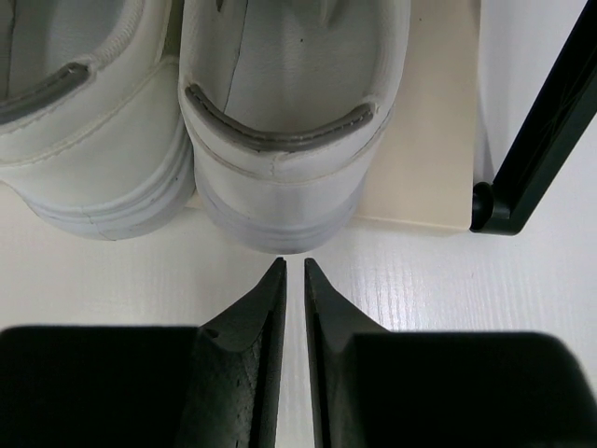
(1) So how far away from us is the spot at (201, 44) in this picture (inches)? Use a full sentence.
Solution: In camera coordinates, the spot at (201, 44) has a depth of 4.1 in.
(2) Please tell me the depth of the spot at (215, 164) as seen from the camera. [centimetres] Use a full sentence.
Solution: The estimated depth of the spot at (215, 164) from the camera is 10.0 cm.
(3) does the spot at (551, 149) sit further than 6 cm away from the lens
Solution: Yes
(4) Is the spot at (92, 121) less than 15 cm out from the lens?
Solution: Yes
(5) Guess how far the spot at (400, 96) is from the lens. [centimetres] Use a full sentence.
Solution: Measured from the camera, the spot at (400, 96) is 17.5 cm away.
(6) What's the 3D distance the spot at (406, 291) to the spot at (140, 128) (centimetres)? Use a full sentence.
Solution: The direct distance between the spot at (406, 291) and the spot at (140, 128) works out to 14.8 cm.
